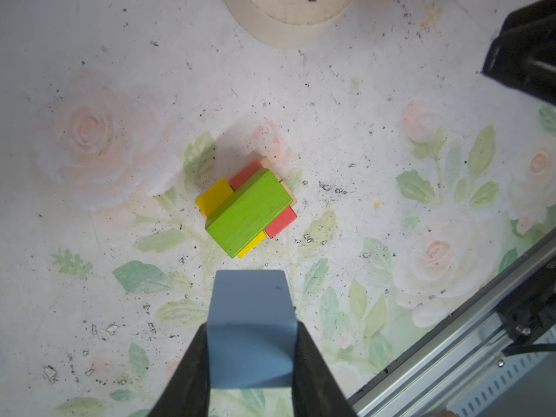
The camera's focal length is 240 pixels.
**Planning a pinch grasp on the light blue cube: how wide is it? (in centimetres) Just the number.**
3.0

**Is the green bar or the light blue cube the nearer one?**
light blue cube

**How far off is the green bar seen at [259, 201] from the light blue cube seen at [252, 324]? (in centimetres) Just the number.**
9.8

